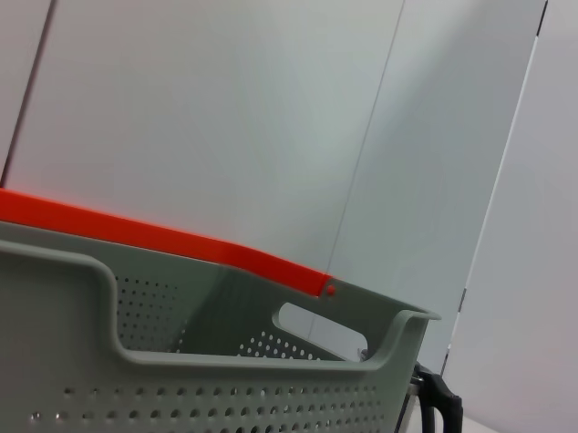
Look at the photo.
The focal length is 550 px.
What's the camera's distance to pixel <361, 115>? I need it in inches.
About 27.0 inches.

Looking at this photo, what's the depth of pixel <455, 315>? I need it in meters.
Around 0.968 meters.

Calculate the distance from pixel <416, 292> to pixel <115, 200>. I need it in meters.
Estimated: 0.531 meters.

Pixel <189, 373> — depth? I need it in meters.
The camera is 0.249 meters from pixel <189, 373>.

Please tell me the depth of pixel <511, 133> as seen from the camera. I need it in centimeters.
96.1 centimeters, roughly.

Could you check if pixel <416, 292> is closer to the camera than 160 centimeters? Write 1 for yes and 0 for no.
1

